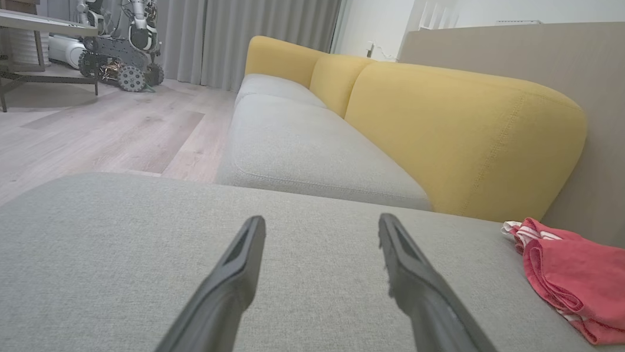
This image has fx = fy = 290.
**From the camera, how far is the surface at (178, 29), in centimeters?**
324.0

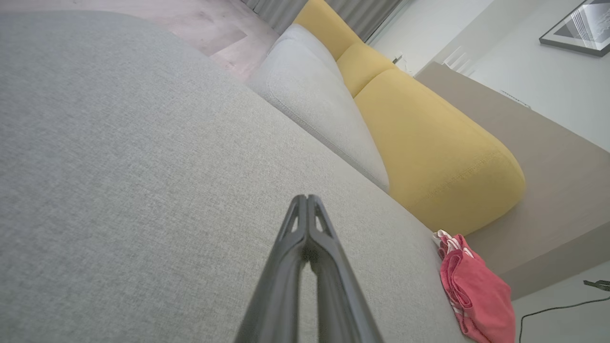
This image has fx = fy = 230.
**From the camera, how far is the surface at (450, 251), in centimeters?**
47.9

